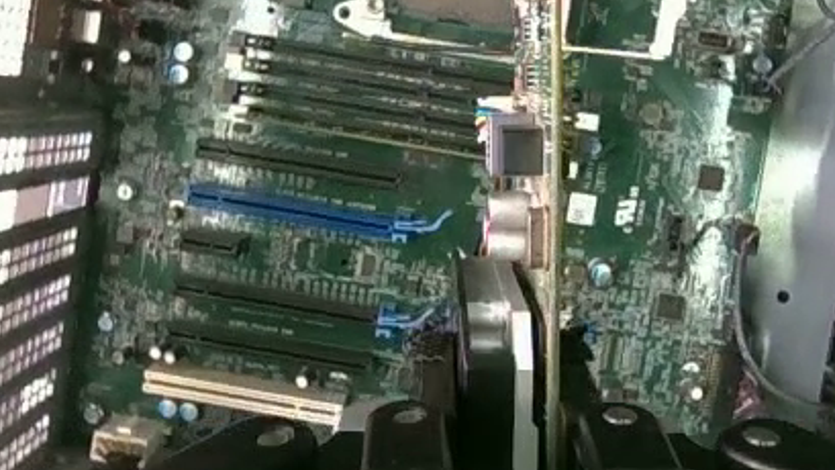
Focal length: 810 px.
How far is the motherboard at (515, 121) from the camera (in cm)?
35.3
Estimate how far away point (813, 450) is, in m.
0.099
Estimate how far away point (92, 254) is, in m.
0.353
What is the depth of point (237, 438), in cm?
10.0
